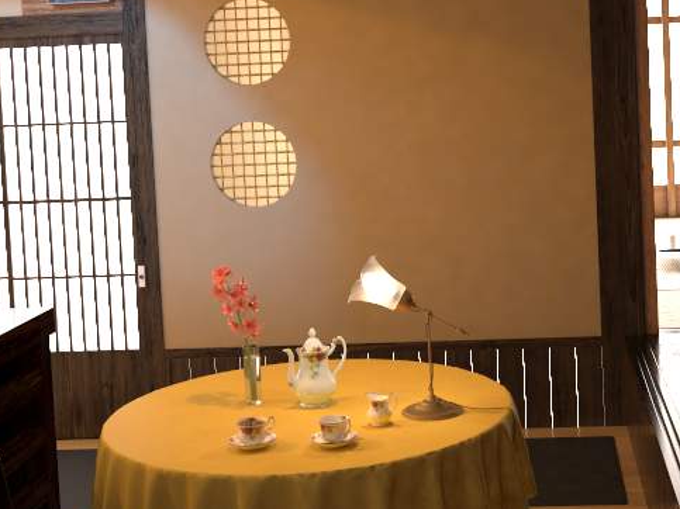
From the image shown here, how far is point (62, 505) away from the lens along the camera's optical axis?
550 cm

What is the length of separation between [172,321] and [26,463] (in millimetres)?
1709

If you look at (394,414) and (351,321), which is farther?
(351,321)

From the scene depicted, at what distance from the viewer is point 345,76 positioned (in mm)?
5974

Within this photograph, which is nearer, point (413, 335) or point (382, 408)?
point (382, 408)

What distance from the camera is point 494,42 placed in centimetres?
584

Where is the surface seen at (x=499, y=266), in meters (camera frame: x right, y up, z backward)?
(0.77, -0.06, -6.01)

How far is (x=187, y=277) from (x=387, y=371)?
1969mm

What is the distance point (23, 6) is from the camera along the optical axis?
6157mm

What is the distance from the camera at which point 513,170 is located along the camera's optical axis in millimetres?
5925

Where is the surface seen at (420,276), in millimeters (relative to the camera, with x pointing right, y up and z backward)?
(390, -105, -6073)

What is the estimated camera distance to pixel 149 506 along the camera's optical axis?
3.64m

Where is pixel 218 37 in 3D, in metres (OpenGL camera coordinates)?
(-0.76, 1.36, -7.83)

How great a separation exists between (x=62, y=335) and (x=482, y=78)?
12.1 feet

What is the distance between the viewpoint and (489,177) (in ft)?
19.5

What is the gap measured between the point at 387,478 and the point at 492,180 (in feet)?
8.77

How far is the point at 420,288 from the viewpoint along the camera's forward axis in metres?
6.08

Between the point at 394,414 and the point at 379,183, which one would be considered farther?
the point at 379,183

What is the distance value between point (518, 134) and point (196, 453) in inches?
108

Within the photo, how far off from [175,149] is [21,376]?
1.96m

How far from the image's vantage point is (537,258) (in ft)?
19.6
